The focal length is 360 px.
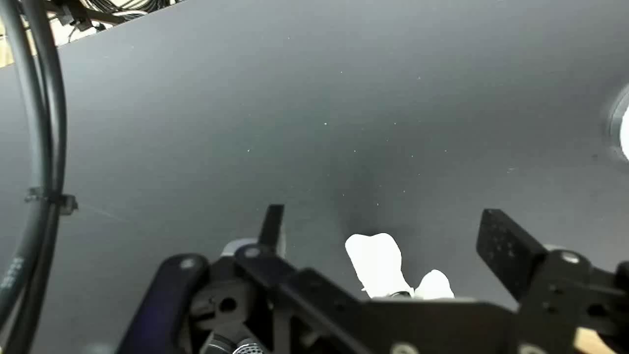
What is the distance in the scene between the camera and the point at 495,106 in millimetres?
519

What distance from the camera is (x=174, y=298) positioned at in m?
0.09

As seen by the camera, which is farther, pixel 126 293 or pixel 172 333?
pixel 126 293

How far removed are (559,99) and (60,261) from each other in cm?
81.9

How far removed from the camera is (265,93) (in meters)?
0.51

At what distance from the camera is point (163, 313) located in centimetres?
8.8

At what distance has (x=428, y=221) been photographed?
1.895 feet

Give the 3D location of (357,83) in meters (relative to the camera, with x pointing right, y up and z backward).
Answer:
(0.057, 0.134, -0.508)

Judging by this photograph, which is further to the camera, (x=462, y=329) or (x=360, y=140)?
(x=360, y=140)

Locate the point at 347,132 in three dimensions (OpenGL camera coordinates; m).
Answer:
(0.046, 0.067, -0.531)

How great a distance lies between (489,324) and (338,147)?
1.500 ft

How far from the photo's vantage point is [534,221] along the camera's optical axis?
1.895ft

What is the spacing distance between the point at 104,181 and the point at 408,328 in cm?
58.7

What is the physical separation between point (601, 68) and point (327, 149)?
39.7 cm

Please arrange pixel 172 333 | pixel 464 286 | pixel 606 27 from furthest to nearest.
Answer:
pixel 464 286 > pixel 606 27 > pixel 172 333

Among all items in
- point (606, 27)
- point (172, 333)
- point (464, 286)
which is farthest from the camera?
point (464, 286)

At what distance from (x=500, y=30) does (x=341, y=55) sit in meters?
0.22

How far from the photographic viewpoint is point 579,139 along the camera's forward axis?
1.758 ft

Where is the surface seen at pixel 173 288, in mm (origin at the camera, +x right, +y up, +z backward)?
(-38, -29, -96)

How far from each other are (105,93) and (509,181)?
611mm

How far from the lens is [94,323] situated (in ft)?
2.12

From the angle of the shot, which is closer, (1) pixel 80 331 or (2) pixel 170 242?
(2) pixel 170 242

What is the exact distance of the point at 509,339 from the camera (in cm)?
7.5
